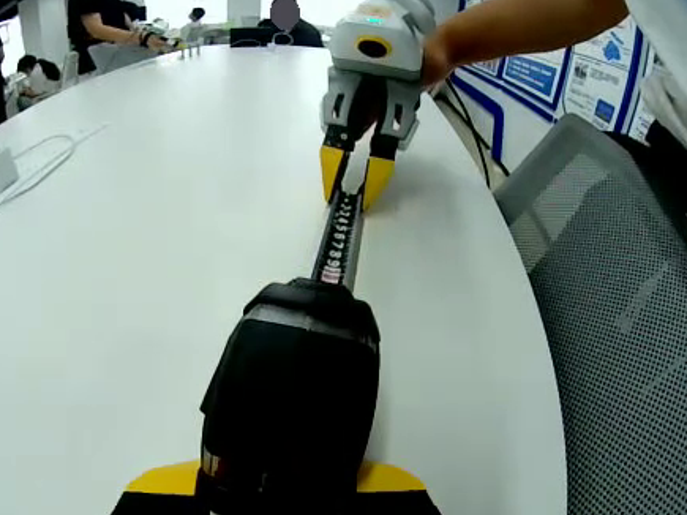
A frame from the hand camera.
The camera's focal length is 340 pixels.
Q1. Would you say the spot at pixel (155, 370) lies more than 66 mm from where the camera is? Answer yes or no.
A1. yes

Q2. I want the depth gap: how far behind the spot at pixel (428, 389) is the spot at pixel (441, 97), in mm? No need to be exact.
A2. roughly 3813 mm

Q3. Are the camera and the spot at pixel (100, 405) separated by more than 70 mm? Answer yes or no.
A3. yes

Q4. Which one is more in the foreground, the spot at pixel (371, 57) or the spot at pixel (79, 266)?
A4. the spot at pixel (79, 266)

Q5. How far away from the viewer does the spot at pixel (229, 111) sit, in mm? No need to be exact.
A5. roughly 476 mm

Q6. Find the distance between the spot at pixel (79, 266) and the spot at pixel (229, 111). (in mm) No need to be exact.
A6. roughly 373 mm

